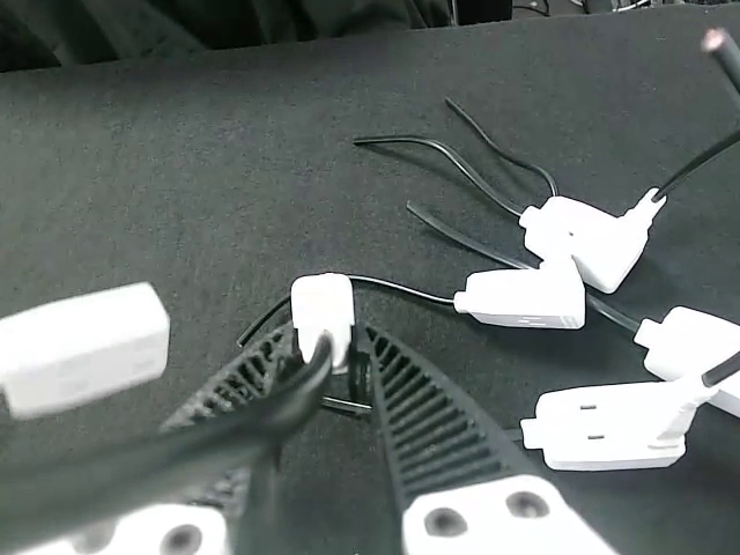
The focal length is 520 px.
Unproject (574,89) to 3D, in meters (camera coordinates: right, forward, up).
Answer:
(0.126, 0.316, 0.108)

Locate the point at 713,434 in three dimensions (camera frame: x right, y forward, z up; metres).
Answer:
(0.138, 0.207, -0.065)

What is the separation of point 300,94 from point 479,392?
24.7cm

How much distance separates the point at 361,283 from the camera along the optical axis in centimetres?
28.4

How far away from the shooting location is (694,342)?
0.675 feet

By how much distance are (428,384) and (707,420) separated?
163mm

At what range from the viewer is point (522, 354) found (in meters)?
0.242

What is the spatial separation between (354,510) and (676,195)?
217 millimetres

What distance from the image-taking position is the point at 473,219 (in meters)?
0.287

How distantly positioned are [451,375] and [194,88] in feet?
0.995

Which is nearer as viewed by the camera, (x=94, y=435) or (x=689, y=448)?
(x=689, y=448)

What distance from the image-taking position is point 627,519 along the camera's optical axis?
20.0 cm

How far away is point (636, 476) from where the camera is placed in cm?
20.6

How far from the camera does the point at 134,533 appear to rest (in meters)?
0.072

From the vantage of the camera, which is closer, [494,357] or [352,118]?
[494,357]

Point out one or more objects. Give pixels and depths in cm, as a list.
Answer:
- small white connector (322, 303): 13.6 cm
- slotted socket (607, 429): 19.9 cm

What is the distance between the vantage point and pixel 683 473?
0.665 feet

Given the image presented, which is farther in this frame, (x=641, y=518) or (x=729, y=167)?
(x=729, y=167)
